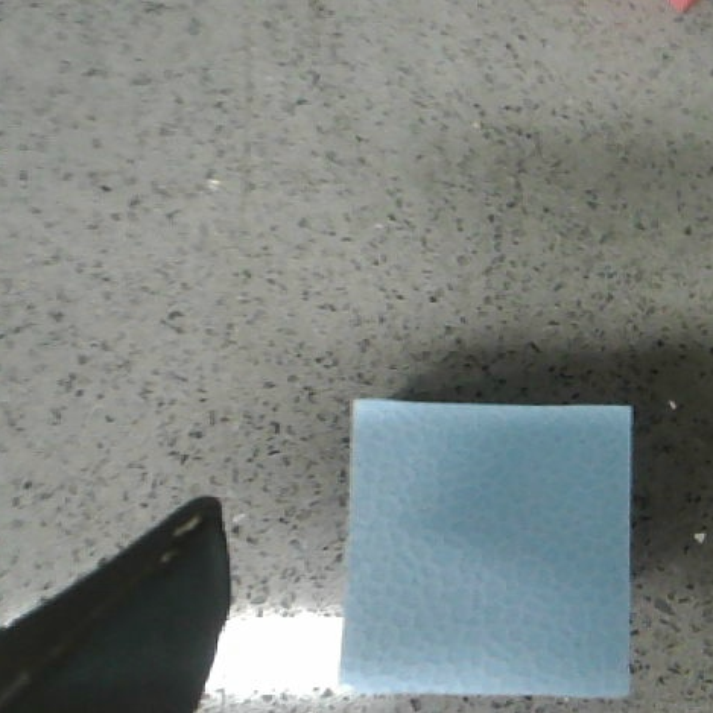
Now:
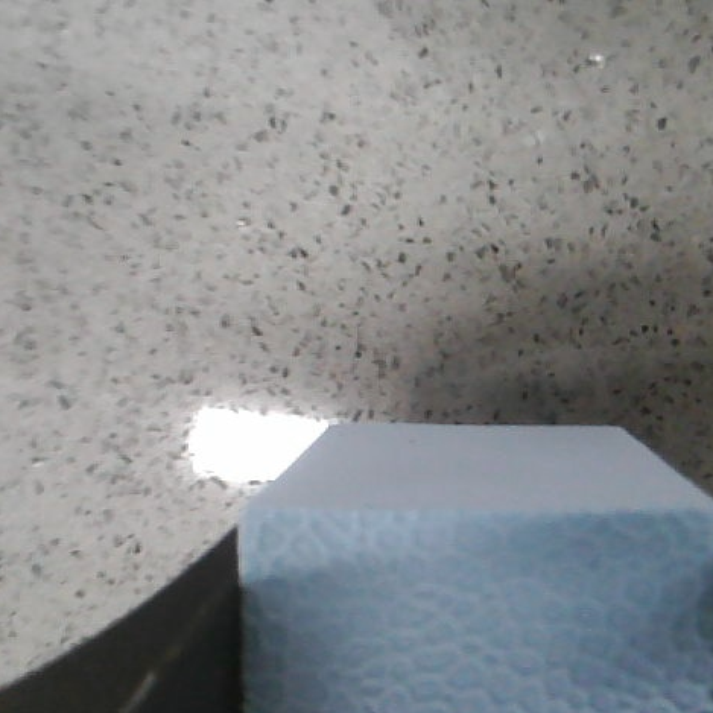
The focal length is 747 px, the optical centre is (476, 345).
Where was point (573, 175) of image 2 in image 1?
out of view
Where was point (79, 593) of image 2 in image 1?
out of view
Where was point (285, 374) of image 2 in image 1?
out of view
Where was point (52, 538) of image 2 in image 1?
out of view
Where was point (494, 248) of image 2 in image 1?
out of view
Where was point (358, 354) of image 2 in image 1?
out of view
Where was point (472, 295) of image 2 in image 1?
out of view
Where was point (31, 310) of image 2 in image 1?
out of view
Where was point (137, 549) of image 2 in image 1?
out of view
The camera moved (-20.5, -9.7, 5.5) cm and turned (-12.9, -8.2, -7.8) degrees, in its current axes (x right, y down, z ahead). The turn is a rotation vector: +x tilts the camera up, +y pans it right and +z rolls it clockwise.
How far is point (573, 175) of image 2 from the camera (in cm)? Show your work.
Match in image 1: out of view, so can't triangulate
Depth ≈ 16.7 cm
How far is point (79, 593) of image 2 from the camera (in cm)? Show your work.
Match in image 1: out of view, so can't triangulate
Depth ≈ 18.6 cm
